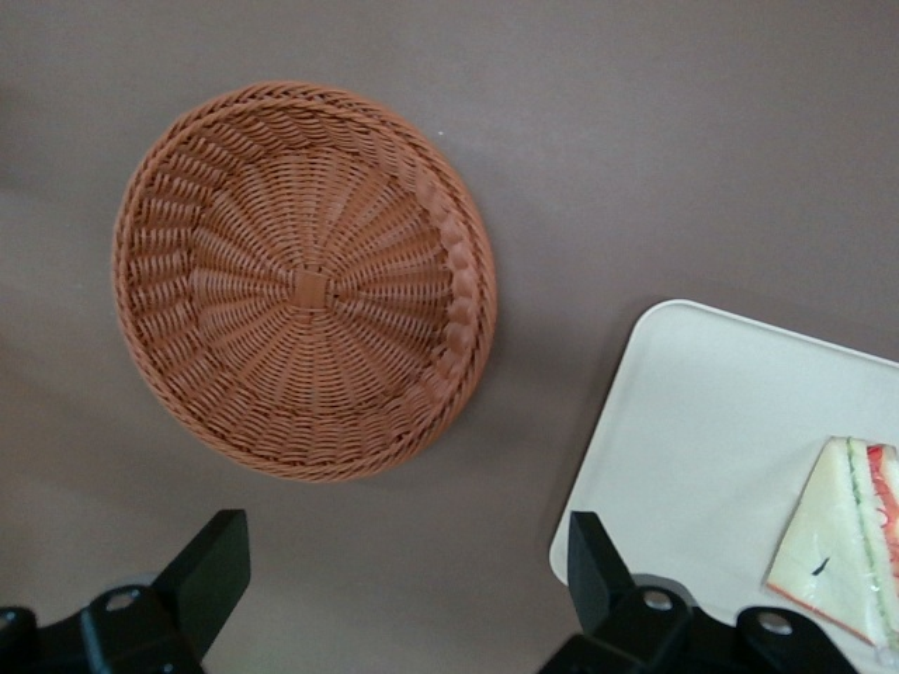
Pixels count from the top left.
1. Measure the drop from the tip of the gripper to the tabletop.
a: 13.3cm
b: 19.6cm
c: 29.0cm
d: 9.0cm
c
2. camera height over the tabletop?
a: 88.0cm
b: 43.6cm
b
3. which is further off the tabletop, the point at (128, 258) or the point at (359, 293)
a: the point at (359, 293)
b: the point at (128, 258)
b
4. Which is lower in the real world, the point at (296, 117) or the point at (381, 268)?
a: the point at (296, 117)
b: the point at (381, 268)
b
